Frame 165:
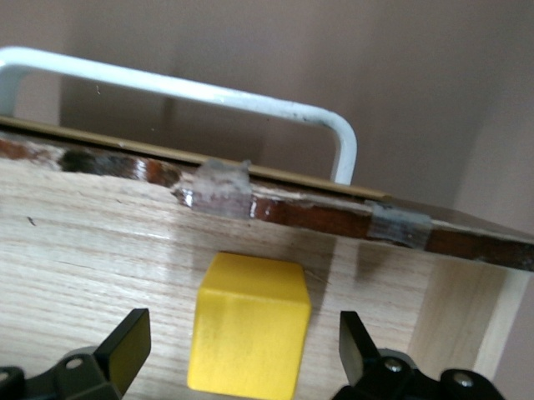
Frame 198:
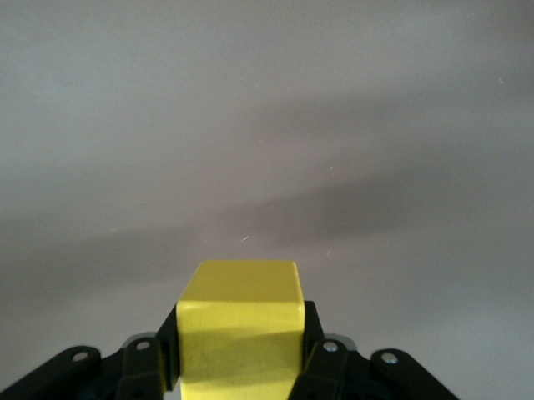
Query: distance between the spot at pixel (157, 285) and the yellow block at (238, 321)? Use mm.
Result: 247
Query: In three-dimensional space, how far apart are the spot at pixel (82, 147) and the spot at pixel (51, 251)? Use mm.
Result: 115
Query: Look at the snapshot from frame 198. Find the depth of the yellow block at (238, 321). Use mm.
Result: 126
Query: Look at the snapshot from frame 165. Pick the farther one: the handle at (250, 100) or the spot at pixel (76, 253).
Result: spot at pixel (76, 253)
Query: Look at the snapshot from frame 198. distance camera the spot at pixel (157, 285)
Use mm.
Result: 344
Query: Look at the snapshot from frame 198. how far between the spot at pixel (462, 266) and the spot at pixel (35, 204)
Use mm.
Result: 452
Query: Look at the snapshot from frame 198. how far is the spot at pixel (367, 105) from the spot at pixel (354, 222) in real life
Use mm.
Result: 118
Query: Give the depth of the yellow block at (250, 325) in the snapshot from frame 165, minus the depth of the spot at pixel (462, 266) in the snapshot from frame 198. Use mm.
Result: -227
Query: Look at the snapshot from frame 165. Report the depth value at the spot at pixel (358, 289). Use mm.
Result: 185
